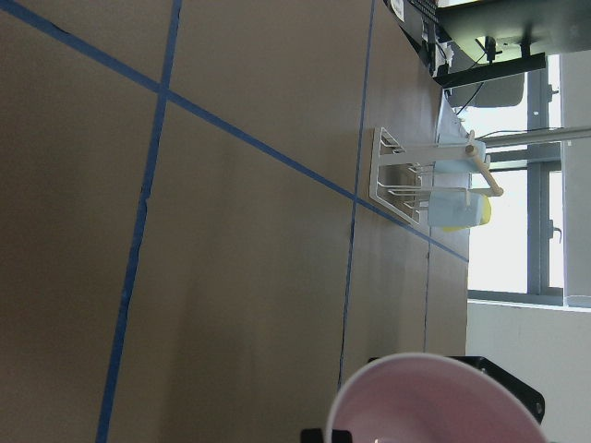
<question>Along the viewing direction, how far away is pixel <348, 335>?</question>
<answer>~26.9 inches.</answer>
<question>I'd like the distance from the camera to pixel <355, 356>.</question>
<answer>~27.7 inches.</answer>
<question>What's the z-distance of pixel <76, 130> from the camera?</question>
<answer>~12.8 inches.</answer>
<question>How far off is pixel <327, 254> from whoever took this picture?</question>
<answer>~24.9 inches.</answer>
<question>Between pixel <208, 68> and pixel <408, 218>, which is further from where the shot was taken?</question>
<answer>Pixel <408, 218>.</answer>
